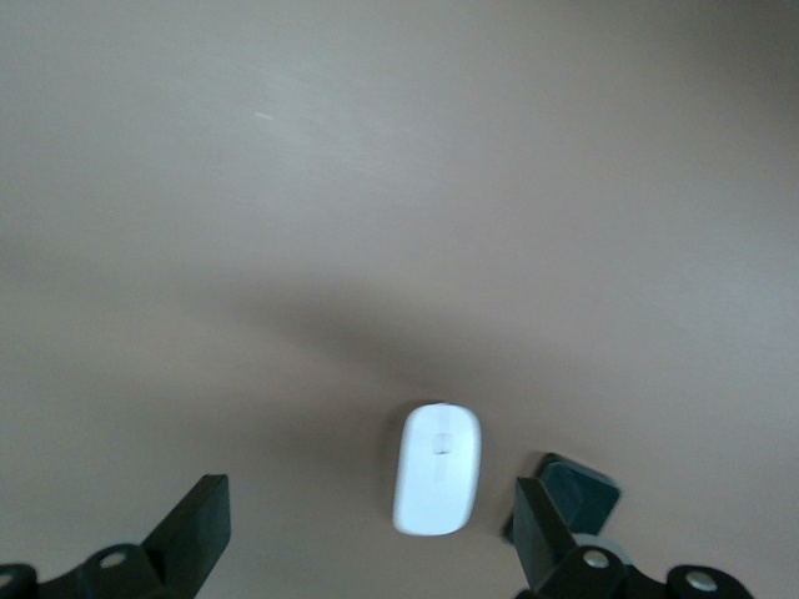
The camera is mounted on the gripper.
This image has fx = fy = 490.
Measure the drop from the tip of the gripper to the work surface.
The fingertips are 20.8 cm off the work surface.
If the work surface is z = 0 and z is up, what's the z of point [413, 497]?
Measured up from the work surface, point [413, 497] is at 1.5 cm.
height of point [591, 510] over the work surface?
Measured up from the work surface, point [591, 510] is at 1.5 cm.
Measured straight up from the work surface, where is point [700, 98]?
Relative to the work surface, the height of point [700, 98] is 0.0 cm.
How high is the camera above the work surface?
The camera is 35.8 cm above the work surface.
